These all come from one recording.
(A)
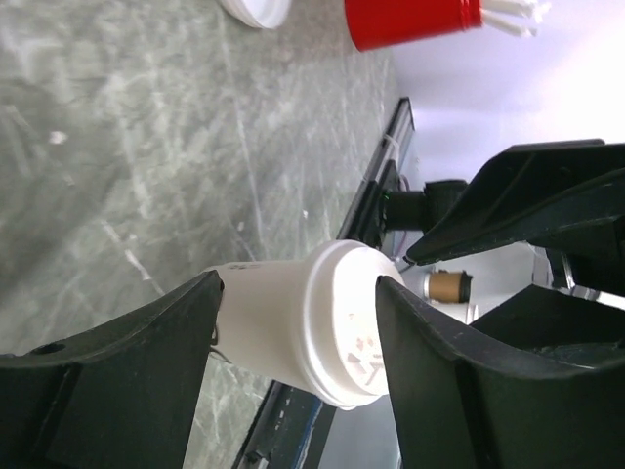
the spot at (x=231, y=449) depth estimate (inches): 12
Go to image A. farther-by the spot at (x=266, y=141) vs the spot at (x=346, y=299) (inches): 5
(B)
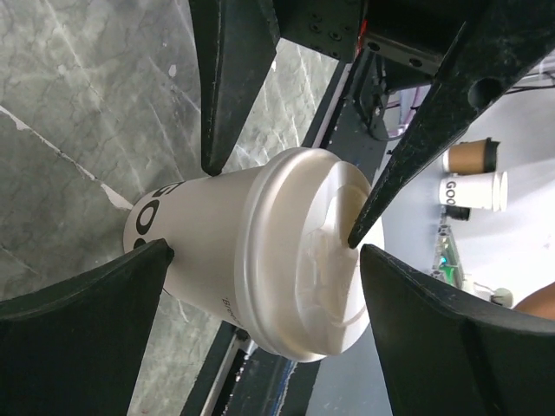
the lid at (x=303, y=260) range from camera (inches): 5
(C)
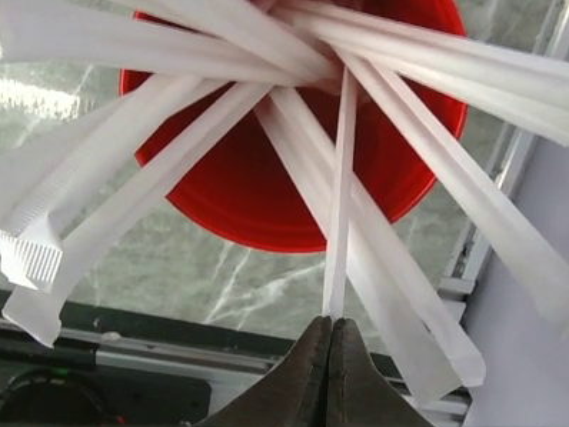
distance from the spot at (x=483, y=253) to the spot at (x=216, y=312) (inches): 7
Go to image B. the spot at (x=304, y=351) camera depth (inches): 5
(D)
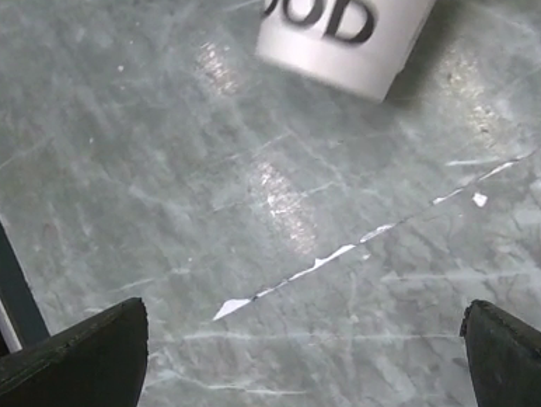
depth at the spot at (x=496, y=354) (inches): 5
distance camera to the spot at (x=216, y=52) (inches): 12
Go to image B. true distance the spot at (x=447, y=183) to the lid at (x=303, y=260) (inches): 31
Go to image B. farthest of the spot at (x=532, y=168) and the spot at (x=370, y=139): spot at (x=532, y=168)
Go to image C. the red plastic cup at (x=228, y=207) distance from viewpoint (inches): 8
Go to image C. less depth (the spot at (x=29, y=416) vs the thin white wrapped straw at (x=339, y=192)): thin white wrapped straw at (x=339, y=192)
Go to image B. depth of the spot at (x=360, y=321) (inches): 6
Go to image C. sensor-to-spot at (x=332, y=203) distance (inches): 7
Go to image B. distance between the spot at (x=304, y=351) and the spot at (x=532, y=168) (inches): 46
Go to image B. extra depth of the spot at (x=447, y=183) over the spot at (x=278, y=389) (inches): 19
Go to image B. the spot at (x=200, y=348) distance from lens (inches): 9
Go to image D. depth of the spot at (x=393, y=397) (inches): 10
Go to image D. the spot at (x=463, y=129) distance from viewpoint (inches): 10
